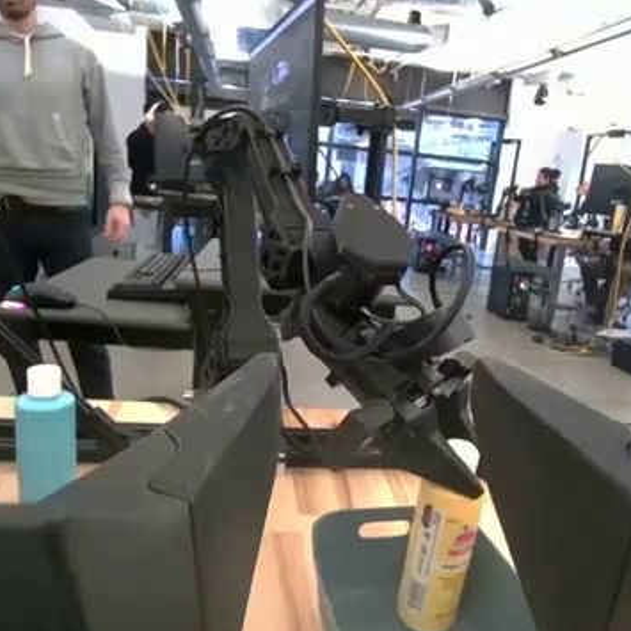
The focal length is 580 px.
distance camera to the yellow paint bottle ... 44 cm
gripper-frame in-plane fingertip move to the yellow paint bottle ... right by 7 cm, down by 27 cm
